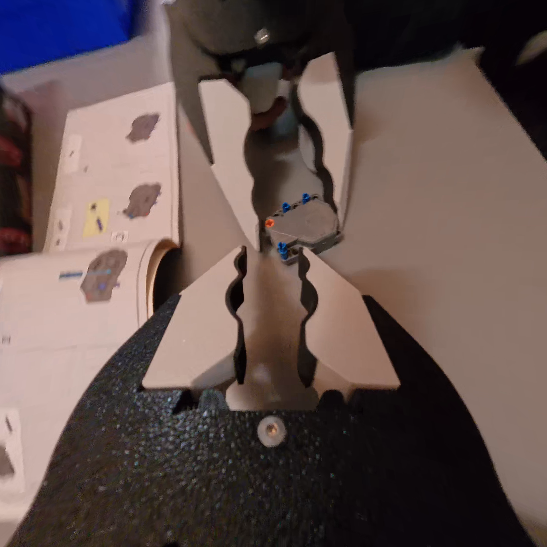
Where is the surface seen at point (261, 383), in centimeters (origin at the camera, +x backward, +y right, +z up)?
(-15.2, -0.8, -7.3)

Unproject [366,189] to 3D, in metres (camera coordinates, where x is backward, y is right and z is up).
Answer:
(-0.185, 0.075, 0.068)

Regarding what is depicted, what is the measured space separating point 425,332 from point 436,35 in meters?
0.25

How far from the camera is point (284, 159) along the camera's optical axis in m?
0.20

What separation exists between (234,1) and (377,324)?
16.3 centimetres

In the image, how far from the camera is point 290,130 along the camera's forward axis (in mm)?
212

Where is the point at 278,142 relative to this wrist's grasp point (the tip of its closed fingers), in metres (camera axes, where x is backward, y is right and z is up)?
(-0.058, 0.005, 0.105)

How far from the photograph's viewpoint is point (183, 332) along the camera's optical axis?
0.08m

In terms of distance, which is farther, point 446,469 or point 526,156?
point 526,156

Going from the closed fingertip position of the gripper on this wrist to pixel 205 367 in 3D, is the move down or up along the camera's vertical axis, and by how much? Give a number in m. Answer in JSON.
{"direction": "down", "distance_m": 0.042}

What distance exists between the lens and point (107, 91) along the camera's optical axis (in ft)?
0.86

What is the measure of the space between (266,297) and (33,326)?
0.15m

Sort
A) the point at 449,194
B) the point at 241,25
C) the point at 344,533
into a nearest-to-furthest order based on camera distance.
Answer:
the point at 344,533, the point at 241,25, the point at 449,194

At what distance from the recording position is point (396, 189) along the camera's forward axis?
0.18 m

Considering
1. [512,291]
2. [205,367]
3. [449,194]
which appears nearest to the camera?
[205,367]

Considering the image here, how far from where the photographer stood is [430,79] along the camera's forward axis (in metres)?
0.21

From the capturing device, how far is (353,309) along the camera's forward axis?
0.290 feet

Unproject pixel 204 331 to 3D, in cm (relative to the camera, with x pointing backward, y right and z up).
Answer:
(-7.9, -2.4, -2.0)

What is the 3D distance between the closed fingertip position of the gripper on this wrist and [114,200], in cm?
16.7

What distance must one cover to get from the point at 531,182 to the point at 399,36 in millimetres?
163

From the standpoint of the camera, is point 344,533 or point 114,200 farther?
point 114,200

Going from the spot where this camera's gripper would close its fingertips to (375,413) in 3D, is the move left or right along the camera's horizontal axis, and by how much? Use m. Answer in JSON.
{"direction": "right", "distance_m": 0.025}

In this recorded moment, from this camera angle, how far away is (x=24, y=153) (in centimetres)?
23.8

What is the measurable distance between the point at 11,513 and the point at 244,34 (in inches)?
12.44

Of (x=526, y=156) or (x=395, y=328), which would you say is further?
(x=526, y=156)

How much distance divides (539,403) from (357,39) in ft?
0.97

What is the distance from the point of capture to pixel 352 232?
0.18 metres
